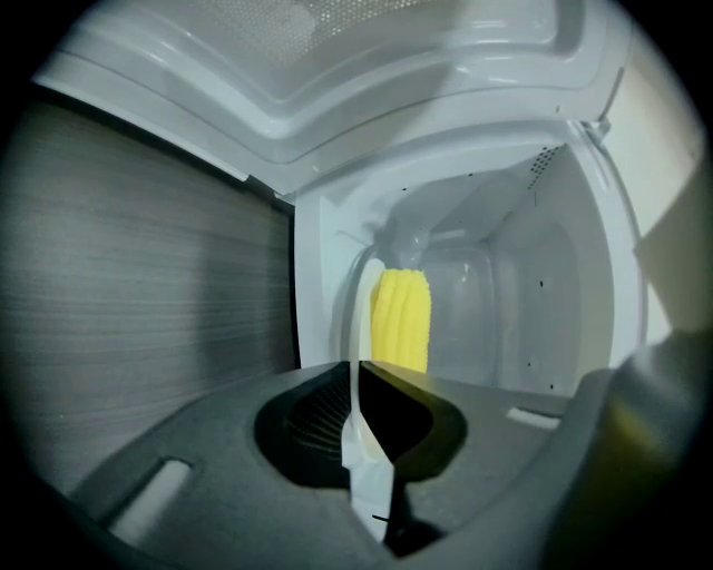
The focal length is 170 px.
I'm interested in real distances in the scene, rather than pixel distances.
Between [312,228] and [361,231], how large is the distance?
6.7 cm

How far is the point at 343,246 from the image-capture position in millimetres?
144

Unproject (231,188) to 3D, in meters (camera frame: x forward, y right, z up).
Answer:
(0.096, -0.091, 0.069)

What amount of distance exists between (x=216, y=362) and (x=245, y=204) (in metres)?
0.113

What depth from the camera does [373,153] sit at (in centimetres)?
8.9

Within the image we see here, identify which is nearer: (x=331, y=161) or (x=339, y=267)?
(x=331, y=161)

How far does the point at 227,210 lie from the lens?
95mm

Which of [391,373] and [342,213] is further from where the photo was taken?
[342,213]

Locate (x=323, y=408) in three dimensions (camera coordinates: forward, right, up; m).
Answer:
(0.074, -0.017, -0.064)

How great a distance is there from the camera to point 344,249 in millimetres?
146

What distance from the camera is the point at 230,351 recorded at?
0.090m

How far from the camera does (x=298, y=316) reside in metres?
0.123

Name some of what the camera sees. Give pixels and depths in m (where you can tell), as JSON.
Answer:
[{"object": "white plate", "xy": [361, 303]}, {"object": "corn", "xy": [400, 321], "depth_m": 0.128}]

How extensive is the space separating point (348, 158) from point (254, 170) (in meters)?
0.065

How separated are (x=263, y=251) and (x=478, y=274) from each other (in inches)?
13.06

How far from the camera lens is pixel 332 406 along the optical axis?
81 millimetres

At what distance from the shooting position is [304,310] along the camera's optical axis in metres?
0.122
